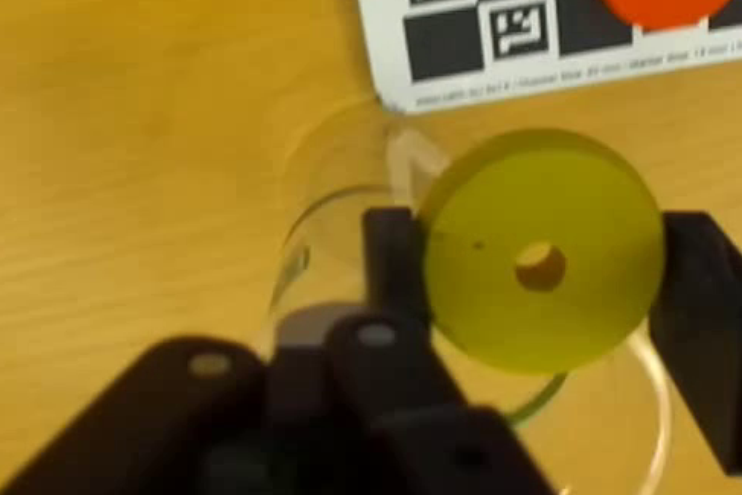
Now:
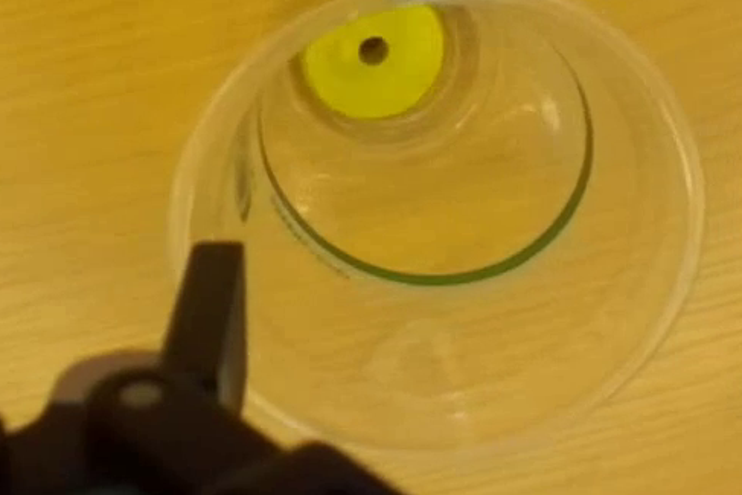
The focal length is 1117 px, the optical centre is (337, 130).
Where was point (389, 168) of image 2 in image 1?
hidden
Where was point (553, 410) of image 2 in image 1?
out of view
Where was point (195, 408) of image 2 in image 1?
on the gripper
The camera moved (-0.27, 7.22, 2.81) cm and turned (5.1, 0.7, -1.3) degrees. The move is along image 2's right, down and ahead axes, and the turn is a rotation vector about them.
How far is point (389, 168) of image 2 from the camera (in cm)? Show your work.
Same point in image 1: hidden, so can't triangulate
Estimated depth ≈ 31.1 cm
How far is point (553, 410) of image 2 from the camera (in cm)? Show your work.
Same point in image 1: out of view, so can't triangulate
Estimated depth ≈ 34.4 cm
